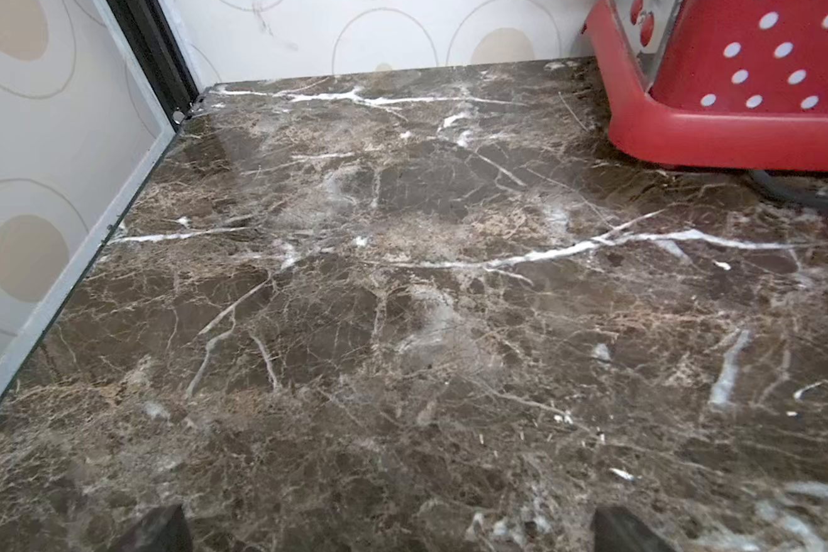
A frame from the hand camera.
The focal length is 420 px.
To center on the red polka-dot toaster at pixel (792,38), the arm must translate right.
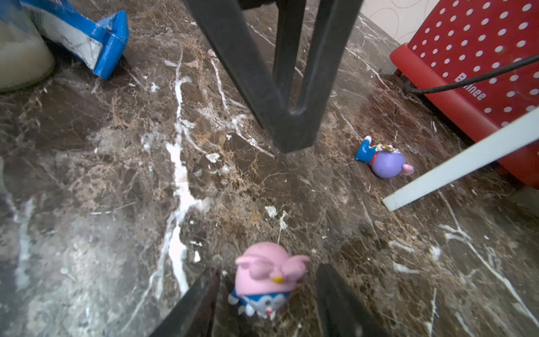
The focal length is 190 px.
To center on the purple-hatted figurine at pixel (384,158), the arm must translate right.
